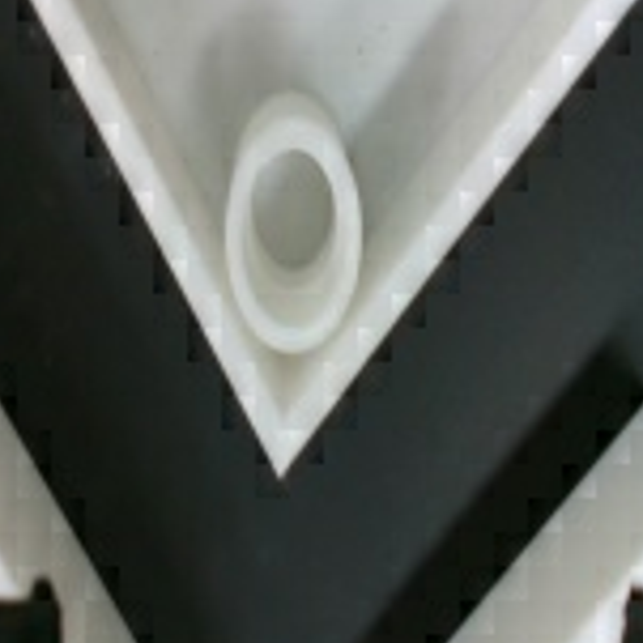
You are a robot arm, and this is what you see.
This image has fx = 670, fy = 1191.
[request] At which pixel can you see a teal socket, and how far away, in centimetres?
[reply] I don't see a teal socket.
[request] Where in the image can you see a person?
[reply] I can't tell, because I don't see any person.
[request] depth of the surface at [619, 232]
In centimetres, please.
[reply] around 19.6cm
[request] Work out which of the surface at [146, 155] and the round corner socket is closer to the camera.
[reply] the surface at [146, 155]
